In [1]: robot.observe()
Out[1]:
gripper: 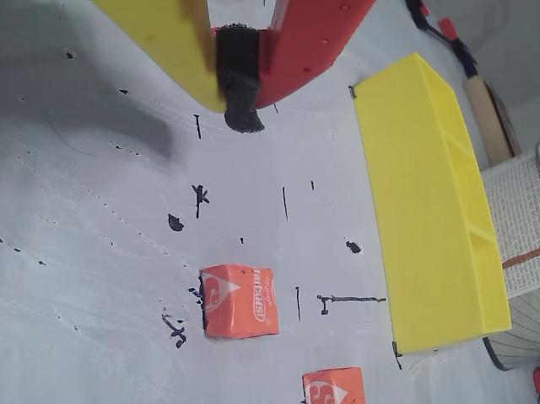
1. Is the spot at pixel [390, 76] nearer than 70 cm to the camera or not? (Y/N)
Y.
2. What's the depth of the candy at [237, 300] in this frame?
13.2 cm.
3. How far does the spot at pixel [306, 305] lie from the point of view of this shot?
18.5 cm.
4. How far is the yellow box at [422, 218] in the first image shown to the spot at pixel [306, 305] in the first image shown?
18.2 cm.
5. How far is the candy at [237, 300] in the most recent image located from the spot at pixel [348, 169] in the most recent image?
20.7 cm.
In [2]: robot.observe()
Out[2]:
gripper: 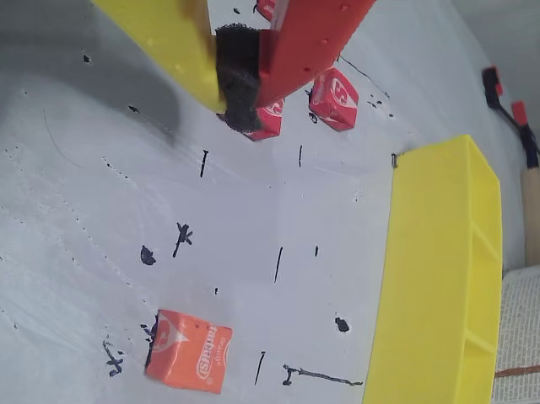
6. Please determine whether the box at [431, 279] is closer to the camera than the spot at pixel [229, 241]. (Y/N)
N.
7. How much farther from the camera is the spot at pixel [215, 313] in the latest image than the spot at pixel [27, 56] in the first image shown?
5.7 cm.
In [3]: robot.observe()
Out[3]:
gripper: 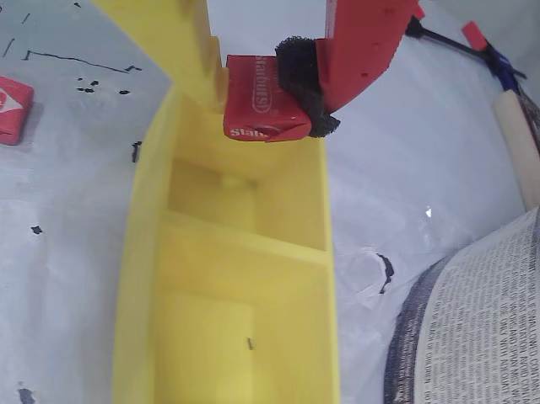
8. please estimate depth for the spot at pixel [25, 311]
11.5 cm.
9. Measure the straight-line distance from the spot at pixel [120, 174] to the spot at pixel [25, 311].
9.4 cm.
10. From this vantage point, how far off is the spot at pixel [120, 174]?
14.9 cm.
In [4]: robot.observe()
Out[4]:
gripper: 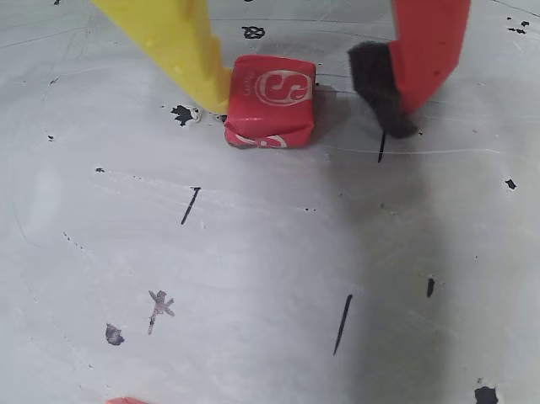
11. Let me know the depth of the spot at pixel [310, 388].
9.1 cm.
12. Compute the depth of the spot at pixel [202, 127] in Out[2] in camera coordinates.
18.2 cm.
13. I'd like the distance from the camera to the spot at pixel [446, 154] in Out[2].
30.2 cm.
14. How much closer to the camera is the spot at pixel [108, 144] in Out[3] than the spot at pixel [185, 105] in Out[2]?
2.5 cm.
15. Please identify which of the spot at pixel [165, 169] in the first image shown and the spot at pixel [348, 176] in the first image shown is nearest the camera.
The spot at pixel [165, 169] in the first image shown.
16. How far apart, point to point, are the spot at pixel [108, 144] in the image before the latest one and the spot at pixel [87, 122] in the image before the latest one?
2.2 cm.
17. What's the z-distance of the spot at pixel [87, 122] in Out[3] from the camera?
15.0 cm.
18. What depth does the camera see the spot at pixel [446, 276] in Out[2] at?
25.9 cm.
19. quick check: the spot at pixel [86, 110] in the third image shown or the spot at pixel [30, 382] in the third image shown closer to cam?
The spot at pixel [30, 382] in the third image shown.
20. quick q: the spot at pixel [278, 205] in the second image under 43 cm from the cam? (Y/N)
Y.
